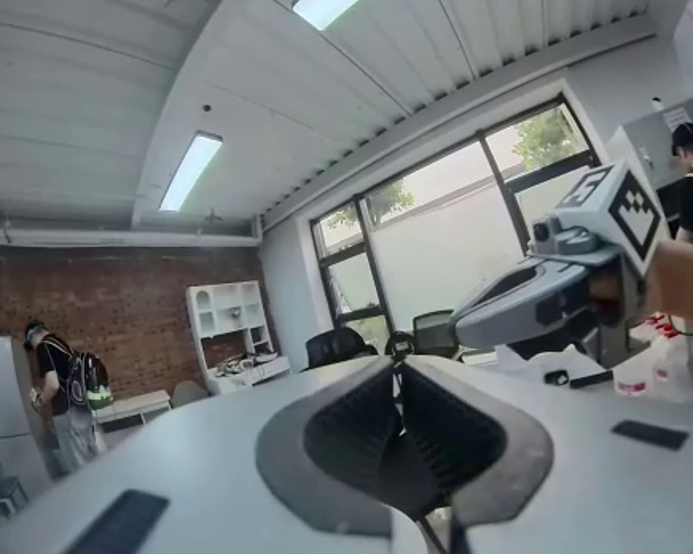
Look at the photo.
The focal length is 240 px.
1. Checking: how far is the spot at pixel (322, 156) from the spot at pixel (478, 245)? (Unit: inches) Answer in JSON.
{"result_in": 78}
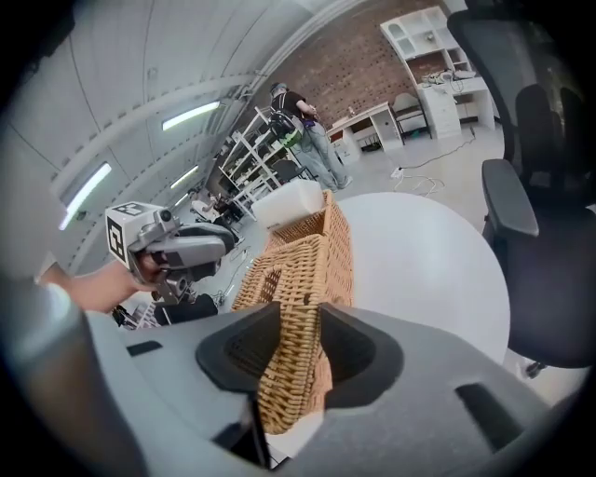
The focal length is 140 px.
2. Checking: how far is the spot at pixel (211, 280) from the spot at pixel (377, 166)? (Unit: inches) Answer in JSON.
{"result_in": 140}
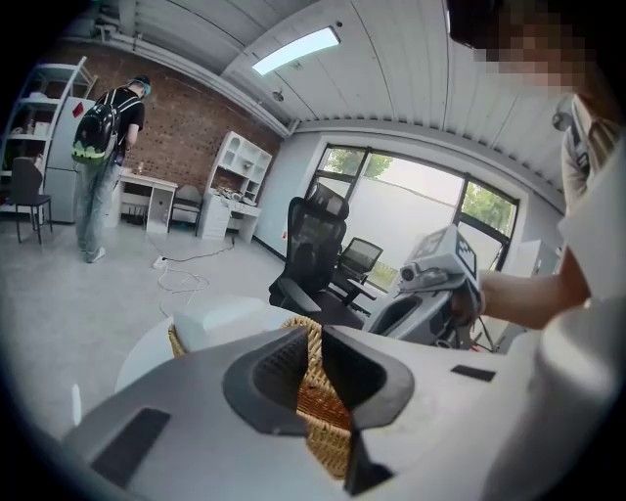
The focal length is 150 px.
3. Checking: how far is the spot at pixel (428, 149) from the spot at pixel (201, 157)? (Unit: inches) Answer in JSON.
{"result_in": 145}
